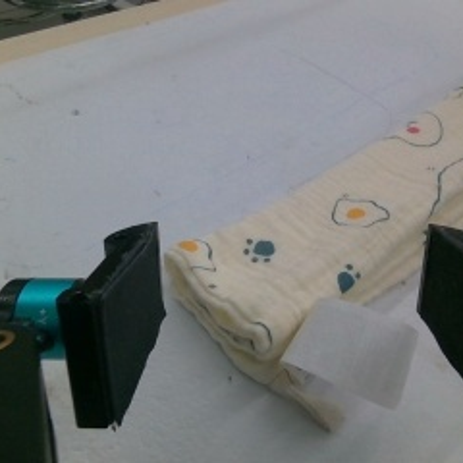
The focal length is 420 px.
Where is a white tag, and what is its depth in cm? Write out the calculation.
Position in the image: (350, 352)
Edge pixels: (298, 334), (405, 377)
Apparent size = √((405 - 298)² + (377 - 334)²) = 115 px
Real size ≈ 4.1 cm
Distance = focal length × real size / apparent size = 420 × 4.1 / 115 = 15.0 cm
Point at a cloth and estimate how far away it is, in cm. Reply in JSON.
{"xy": [363, 222], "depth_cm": 21.2}
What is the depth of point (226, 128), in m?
0.296
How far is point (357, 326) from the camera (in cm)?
15.1
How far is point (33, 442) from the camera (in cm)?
4.7
